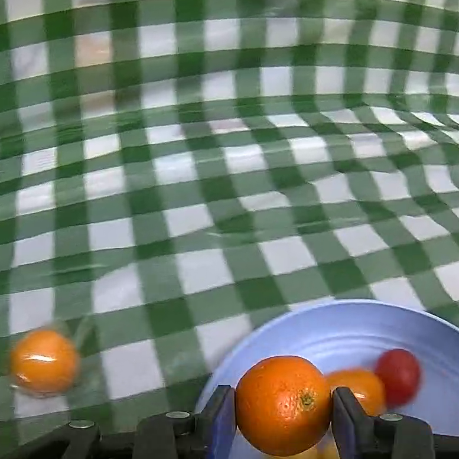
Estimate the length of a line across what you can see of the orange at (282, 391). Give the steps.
Actual size ≈ 3.4 cm
Edges: (282, 355), (282, 455)
Size in pixels = 455 − 355 = 100 px
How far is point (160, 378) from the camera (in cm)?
24.6
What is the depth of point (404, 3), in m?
0.400
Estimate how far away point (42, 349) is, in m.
0.213
